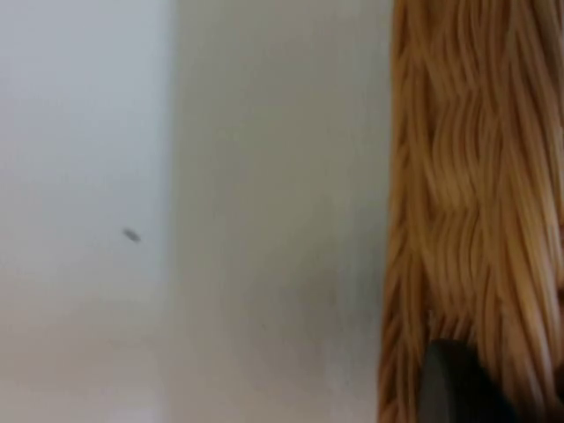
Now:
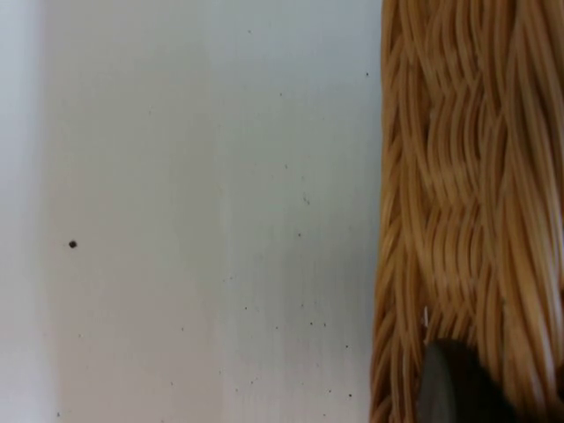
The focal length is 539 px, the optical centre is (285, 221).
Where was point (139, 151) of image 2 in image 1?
[210, 134]
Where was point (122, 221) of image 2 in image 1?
[197, 214]
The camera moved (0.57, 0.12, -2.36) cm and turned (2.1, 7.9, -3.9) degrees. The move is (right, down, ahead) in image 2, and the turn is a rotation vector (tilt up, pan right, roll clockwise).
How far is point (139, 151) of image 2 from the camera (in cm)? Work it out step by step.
Match in image 1: (210, 134)
Lens distortion: small
Corrected for the turn = (210, 134) rotated by (-2.1, -7.9, 3.9) degrees = (139, 144)
Disparity in y = 144 - 151 = -7 px, too small to triangulate
Depth by eye ≈ 19.0 cm
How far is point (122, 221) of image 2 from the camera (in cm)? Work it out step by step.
Match in image 1: (197, 214)
Lens distortion: small
Corrected for the turn = (197, 214) rotated by (-2.1, -7.9, 3.9) degrees = (119, 225)
Disparity in y = 225 - 221 = 4 px, too small to triangulate
Depth by eye ≈ 18.6 cm
